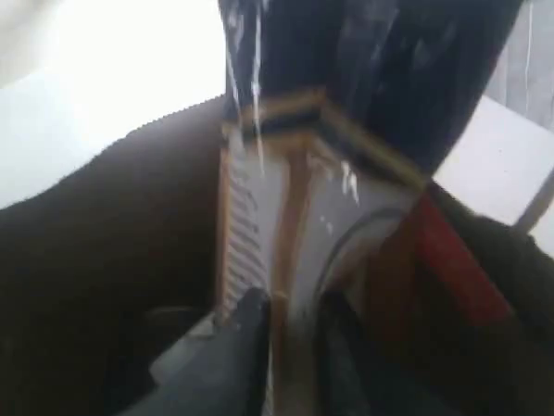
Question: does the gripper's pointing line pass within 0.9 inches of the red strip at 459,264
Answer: No.

